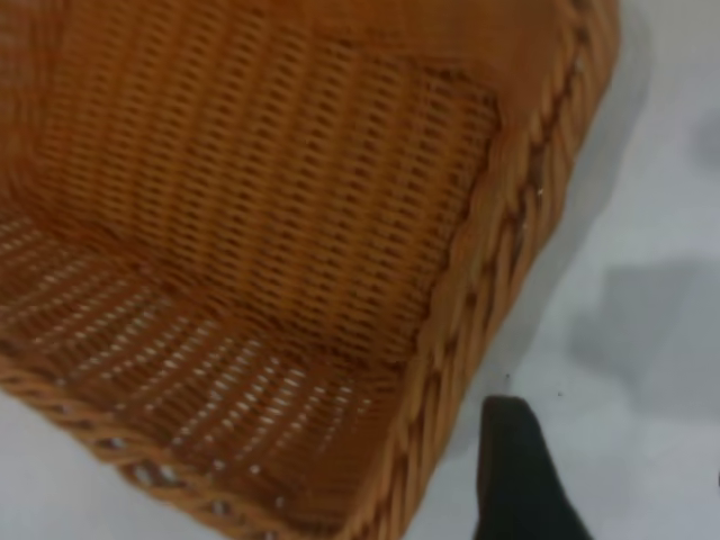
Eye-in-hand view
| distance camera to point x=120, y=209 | 13 inches |
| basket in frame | true |
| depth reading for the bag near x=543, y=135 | not found |
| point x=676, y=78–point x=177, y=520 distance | 11 inches |
